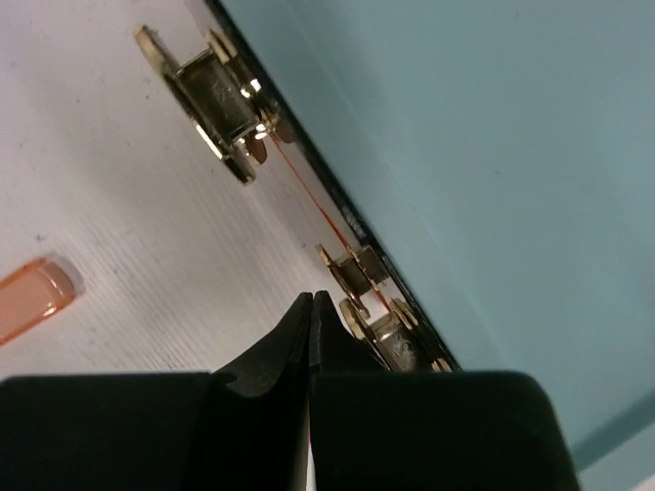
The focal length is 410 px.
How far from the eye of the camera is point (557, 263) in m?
0.080

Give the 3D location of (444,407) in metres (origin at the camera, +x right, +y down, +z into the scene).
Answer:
(0.009, 0.013, 0.032)

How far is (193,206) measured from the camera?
20.8cm

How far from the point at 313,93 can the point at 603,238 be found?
64 mm

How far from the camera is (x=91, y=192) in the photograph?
19.9cm

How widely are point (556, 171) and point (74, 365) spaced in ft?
0.788

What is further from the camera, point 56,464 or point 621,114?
point 621,114

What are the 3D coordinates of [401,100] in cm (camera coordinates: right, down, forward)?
(1.2, -2.5, 6.9)

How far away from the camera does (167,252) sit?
0.211 metres

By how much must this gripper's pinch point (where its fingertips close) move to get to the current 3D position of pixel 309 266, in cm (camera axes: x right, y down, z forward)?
(-0.6, -0.9, 7.5)

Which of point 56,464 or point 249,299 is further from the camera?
point 249,299

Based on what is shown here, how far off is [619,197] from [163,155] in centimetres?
18.9

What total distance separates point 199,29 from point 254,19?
6.13 inches

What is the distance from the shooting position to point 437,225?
7.4 cm

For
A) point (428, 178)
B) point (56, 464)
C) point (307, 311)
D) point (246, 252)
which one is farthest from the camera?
point (246, 252)

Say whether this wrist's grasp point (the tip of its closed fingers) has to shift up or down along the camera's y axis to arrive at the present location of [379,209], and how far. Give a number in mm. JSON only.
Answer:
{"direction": "up", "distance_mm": 26}

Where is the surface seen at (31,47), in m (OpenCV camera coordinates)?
(-0.136, -0.092, 0.183)

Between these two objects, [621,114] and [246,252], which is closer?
[621,114]

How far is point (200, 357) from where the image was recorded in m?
0.225

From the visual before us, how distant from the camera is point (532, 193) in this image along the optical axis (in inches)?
3.01

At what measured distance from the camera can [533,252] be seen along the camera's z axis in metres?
0.079

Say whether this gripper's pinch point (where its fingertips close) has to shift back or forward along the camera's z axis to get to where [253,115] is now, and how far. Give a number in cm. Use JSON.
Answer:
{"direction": "back", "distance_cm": 6.0}

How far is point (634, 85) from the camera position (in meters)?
0.075

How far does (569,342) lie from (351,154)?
6.1 centimetres

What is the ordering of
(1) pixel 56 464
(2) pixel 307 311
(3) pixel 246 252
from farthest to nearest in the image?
(3) pixel 246 252 > (2) pixel 307 311 > (1) pixel 56 464

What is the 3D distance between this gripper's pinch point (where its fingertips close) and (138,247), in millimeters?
112

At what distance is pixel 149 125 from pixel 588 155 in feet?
0.616
